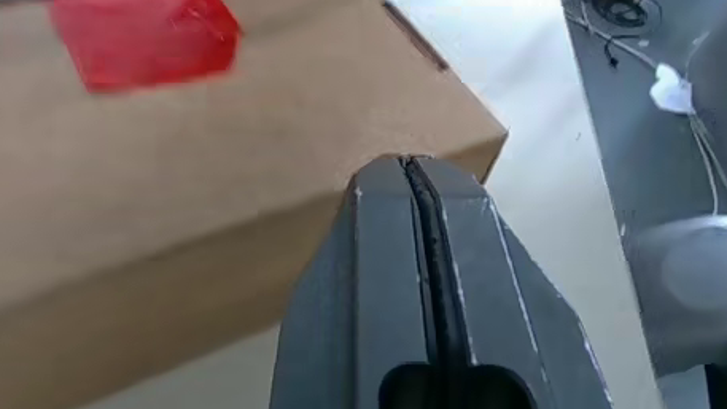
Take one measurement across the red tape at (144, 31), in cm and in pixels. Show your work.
Physical size ≈ 4.4 cm
Opposite edges: (67, 46), (233, 15)
Apparent size = sqrt((233 - 67)^2 + (46 - 15)^2) = 169 px
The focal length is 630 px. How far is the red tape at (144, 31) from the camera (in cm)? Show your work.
Depth = focal length * physical size / apparent size = 630 * 4.4 / 169 = 16.4 cm
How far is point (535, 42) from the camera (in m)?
0.29
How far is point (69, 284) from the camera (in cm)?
11.5
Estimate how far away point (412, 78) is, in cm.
17.4
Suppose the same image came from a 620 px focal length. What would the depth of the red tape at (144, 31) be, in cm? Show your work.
Depth = focal length * physical size / apparent size = 620 * 4.4 / 169 = 16.1 cm
